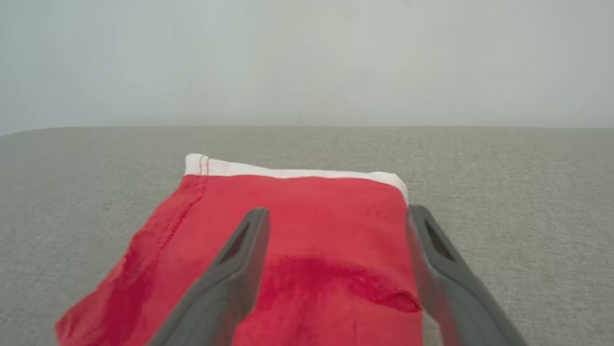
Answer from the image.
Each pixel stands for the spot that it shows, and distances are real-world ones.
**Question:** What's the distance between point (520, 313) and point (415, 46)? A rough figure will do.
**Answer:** Around 0.39m.

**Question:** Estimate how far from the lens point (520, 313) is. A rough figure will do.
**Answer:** Around 0.16m.

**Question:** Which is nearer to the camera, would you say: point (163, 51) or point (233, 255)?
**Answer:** Point (233, 255).

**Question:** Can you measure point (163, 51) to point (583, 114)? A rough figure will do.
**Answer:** Around 0.63m.

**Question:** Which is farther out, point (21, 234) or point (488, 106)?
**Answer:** Point (488, 106).

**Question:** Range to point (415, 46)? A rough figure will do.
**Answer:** Around 0.46m.

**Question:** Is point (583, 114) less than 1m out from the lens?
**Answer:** Yes.

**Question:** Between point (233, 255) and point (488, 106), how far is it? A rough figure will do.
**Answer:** Around 0.48m.

